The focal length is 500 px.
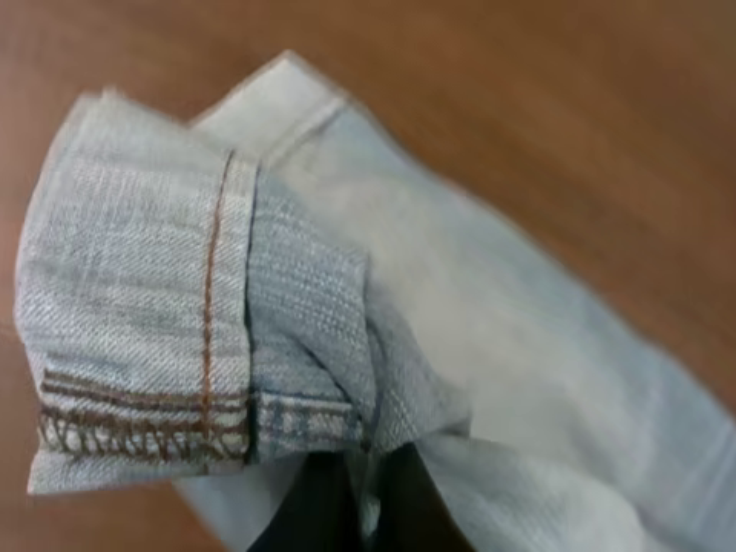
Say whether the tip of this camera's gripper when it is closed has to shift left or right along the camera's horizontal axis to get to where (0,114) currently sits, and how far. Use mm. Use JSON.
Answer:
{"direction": "left", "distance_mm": 140}

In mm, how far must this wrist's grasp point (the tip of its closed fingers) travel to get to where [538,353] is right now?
206

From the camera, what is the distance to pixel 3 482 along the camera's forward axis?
0.563 feet

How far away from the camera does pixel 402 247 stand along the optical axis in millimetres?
253

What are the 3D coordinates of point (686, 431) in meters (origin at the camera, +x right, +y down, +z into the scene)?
(0.204, 0.100, 0.316)

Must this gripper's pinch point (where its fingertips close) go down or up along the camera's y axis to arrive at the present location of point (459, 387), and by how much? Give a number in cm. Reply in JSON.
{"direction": "down", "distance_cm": 2.3}

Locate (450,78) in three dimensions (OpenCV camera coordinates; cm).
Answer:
(4.7, -11.4, 28.6)

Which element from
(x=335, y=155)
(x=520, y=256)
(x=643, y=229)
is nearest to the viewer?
(x=335, y=155)

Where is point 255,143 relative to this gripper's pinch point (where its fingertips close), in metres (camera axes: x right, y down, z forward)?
(-0.051, -0.095, 0.135)

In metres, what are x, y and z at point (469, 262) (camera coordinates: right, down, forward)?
(0.055, -0.007, 0.269)

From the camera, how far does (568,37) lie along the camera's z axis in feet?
1.103

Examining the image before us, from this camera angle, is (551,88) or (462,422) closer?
(462,422)

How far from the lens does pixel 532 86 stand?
1.030 ft

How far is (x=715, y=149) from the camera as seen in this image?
0.389 metres

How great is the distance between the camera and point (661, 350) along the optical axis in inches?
12.77

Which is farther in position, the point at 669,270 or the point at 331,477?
the point at 669,270

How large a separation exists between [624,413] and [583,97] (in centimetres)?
20.6

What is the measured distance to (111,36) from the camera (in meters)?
0.212

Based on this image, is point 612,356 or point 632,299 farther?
point 632,299

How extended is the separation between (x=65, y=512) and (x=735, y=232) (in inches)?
18.13

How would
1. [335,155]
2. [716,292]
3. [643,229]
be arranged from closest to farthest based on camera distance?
[335,155]
[643,229]
[716,292]

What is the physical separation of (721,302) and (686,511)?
0.499ft

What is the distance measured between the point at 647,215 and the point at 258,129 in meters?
0.268

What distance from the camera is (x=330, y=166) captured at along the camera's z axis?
0.802 feet

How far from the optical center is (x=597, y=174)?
12.82 inches

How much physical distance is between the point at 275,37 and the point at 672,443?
33.0 cm

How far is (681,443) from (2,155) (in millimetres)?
390
